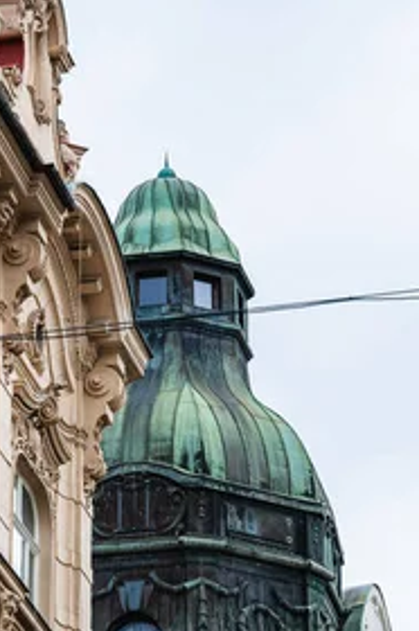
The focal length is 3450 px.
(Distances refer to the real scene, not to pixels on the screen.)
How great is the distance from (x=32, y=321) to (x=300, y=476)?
1501 centimetres

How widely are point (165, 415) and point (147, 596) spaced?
3.08 meters

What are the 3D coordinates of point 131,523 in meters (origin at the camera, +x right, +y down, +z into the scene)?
(-1.17, 3.15, 51.99)

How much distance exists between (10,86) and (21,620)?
242 inches

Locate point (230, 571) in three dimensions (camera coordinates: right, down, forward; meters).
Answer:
(0.32, 3.83, 51.62)

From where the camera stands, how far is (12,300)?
3765 centimetres

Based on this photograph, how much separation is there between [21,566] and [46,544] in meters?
1.02

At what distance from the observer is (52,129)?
4014 cm

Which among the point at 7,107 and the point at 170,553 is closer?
the point at 7,107

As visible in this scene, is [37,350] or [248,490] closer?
[37,350]

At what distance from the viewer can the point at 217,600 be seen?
168 feet

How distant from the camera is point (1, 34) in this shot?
39.8 m

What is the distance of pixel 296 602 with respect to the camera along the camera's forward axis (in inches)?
2043

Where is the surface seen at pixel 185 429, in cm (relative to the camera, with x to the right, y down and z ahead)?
(-36, 174, 5260)

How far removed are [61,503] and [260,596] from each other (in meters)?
12.4

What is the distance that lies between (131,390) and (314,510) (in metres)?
3.45

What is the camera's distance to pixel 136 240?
180ft

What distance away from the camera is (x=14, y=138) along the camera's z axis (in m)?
36.9

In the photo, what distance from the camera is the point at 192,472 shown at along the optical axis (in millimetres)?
52021

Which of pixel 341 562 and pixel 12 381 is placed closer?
pixel 12 381

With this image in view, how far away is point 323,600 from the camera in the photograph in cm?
5256
